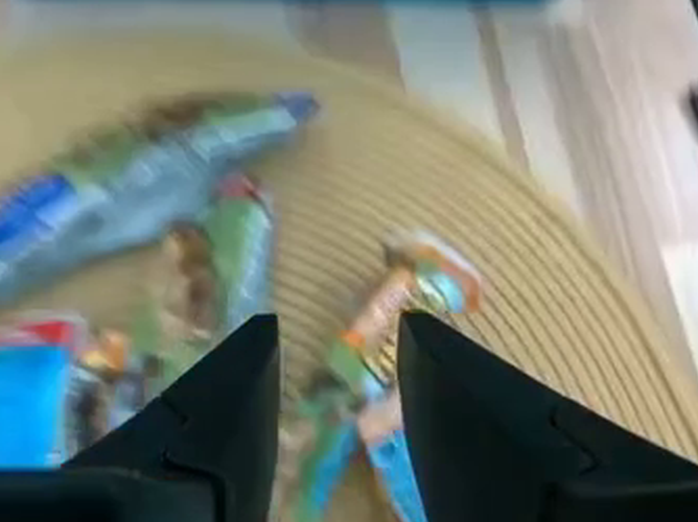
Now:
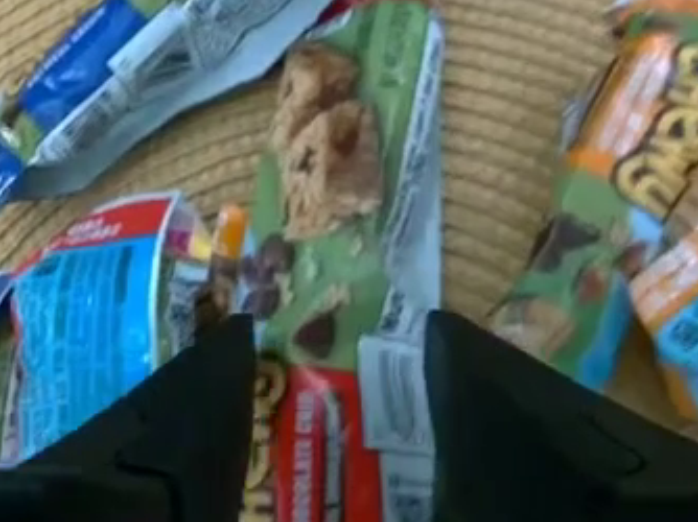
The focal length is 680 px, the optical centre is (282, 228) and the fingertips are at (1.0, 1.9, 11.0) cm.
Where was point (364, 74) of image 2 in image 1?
[219, 254]
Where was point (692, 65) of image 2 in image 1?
[421, 292]
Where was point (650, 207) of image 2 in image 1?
[378, 376]
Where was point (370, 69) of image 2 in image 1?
[224, 252]
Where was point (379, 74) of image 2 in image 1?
[229, 255]
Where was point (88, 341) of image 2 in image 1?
[7, 414]
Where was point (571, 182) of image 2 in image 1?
[337, 347]
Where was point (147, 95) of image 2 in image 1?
[71, 244]
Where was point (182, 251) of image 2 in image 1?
[80, 358]
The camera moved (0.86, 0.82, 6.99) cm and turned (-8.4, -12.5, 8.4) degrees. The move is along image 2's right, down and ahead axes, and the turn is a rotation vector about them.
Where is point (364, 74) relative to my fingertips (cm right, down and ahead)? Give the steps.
Match in image 1: (219, 254)
Lens distortion: small
With the camera's turn undone = (219, 254) rotated by (8.4, 12.5, -8.4) degrees = (365, 152)
Shift in y = 152 - 74 = 78 px
Pixels from centre = 152 - 228 = -76 px
Depth = (focal length × move down - pixels from centre × move ahead) / shift = (680 × 0.82 - (-76) × 6.99) / 78 = (557.6 - (-531.24)) / 78 = 1088.84 / 78 = 14.0 cm
Right of the camera = (x - centre x) × depth / focal length = (364 - 282) × 14.0 / 680 = 1.7 cm
Down from the camera = (y - centre y) × depth / focal length = (74 - 228) × 14.0 / 680 = -3.2 cm
From the fingertips = (right, down, depth) - fingertips = (1.7, -3.2, 14.0) - (1.0, 1.9, 11.0) = (0.7, -5.1, 3.0) cm
Would closing now pinch that exact spot? no
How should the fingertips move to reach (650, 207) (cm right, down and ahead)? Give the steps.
Match in image 1: (378, 376)
Lens distortion: small
With the camera's turn undone = (378, 376) rotated by (8.4, 12.5, -8.4) degrees = (547, 252)
Shift in x = 547 - 650 = -103 px
Pixels from centre = 547 - 282 = 265 px
Depth = (focal length × move right - pixels from centre × move ahead) / shift = (680 × 0.86 - 265 × 6.99) / (-103) = (584.8 - 1852.35) / (-103) = -1267.55 / (-103) = 12.3 cm
Right of the camera = (x - centre x) × depth / focal length = (650 - 282) × 12.3 / 680 = 6.7 cm
Down from the camera = (y - centre y) × depth / focal length = (207 - 228) × 12.3 / 680 = -0.4 cm
From the fingertips = (right, down, depth) - fingertips = (6.7, -0.4, 12.3) - (1.0, 1.9, 11.0) = (5.7, -2.3, 1.3) cm
Would closing now pinch that exact spot? no
